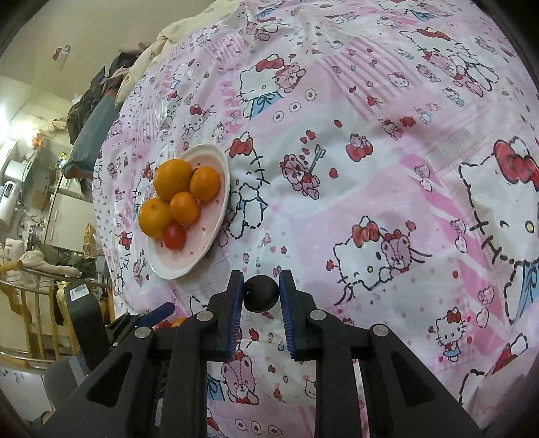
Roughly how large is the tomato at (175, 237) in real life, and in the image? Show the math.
Real span ≈ 4.0 cm
Opposite edges: (175, 221), (175, 250)
Apparent span = 250 − 221 = 29 px
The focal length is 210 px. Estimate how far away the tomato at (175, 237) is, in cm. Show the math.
Depth = focal length × real span / apparent span = 210 × 4.0 / 29 = 29.0 cm
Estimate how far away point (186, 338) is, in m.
0.062
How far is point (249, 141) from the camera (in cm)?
23.5
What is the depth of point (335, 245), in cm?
15.7
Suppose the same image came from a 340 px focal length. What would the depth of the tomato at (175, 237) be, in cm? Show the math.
Depth = focal length × real span / apparent span = 340 × 4.0 / 29 = 46.9 cm
